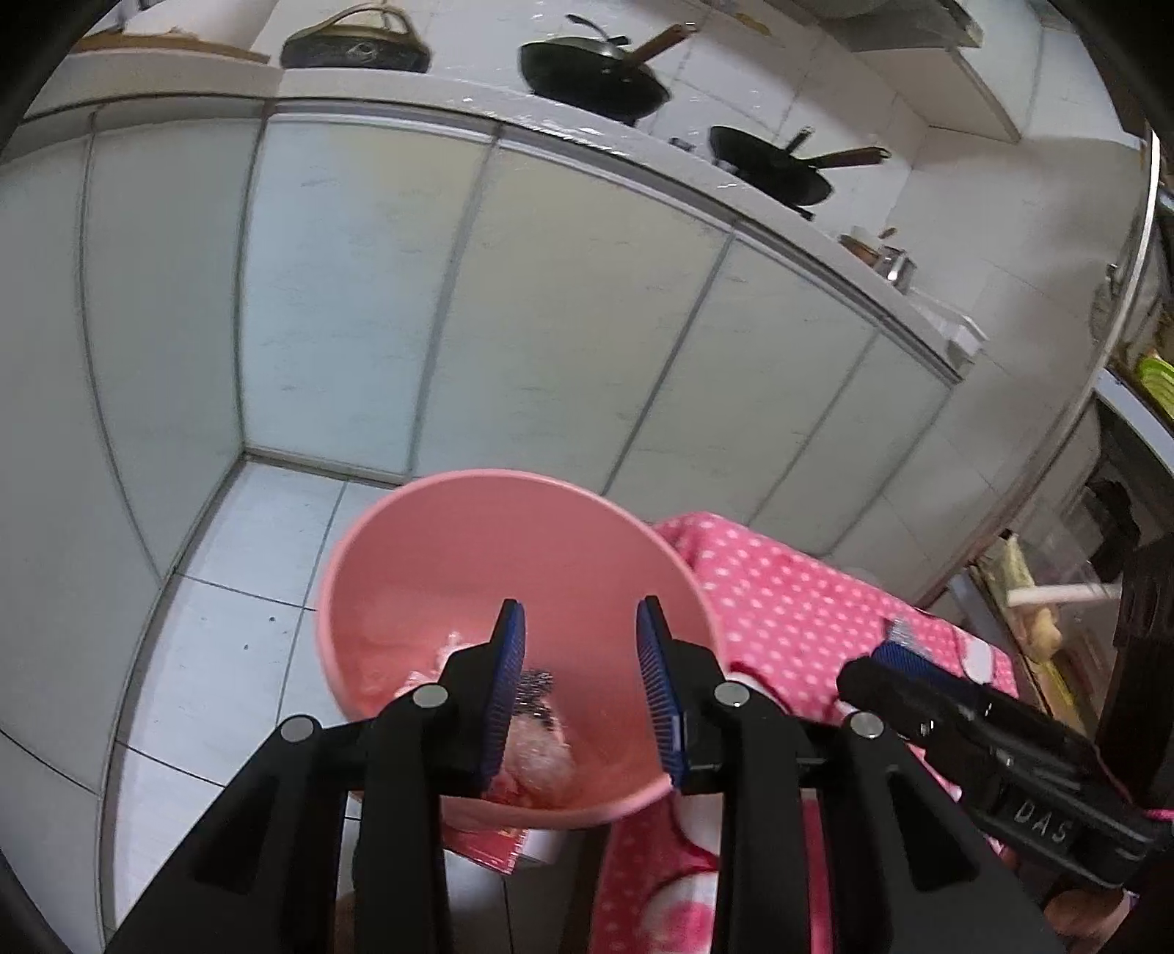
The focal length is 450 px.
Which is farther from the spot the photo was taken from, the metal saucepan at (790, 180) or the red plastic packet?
the metal saucepan

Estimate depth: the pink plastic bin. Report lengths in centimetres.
Estimated at 31.0 centimeters.

